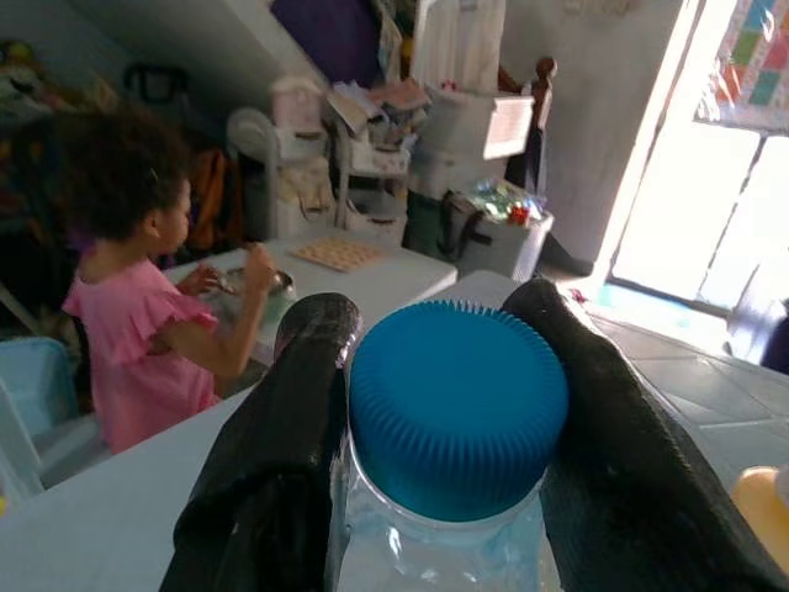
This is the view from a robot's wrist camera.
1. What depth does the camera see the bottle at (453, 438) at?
6.1 cm
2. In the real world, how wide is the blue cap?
2.9 cm
